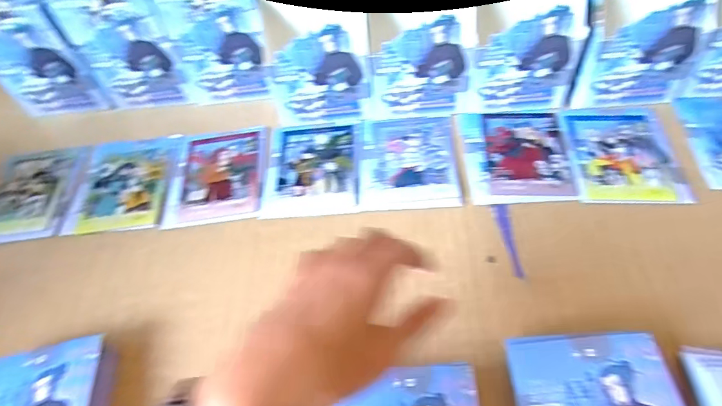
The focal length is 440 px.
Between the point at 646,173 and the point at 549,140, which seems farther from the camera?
the point at 549,140

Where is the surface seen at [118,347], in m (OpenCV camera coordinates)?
(-0.220, 0.132, 0.400)

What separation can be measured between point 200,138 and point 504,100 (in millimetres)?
385

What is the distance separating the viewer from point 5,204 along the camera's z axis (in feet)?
1.70

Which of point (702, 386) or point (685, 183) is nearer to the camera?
point (702, 386)

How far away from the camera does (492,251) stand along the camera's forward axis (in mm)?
424

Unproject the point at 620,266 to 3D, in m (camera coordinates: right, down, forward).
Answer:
(0.241, 0.059, 0.398)

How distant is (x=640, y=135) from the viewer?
1.578 feet

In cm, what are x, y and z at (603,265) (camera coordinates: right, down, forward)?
(22.6, 5.8, 40.0)

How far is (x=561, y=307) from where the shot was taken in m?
0.38

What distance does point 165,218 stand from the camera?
1.618ft

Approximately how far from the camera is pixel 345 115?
544 mm

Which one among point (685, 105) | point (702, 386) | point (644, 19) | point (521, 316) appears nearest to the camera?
point (702, 386)

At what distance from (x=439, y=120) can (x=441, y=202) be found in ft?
0.42

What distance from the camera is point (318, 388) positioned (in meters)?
0.22

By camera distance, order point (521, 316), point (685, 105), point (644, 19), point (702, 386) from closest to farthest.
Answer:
point (702, 386) < point (521, 316) < point (644, 19) < point (685, 105)

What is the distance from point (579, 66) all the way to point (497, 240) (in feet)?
0.76

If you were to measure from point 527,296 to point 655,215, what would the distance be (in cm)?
16.1

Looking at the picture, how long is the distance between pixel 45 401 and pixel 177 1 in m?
0.40

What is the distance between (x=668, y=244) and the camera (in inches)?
16.07

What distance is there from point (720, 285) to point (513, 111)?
0.27 metres

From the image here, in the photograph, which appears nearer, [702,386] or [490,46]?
[702,386]

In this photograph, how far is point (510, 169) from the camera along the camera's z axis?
47.7 cm
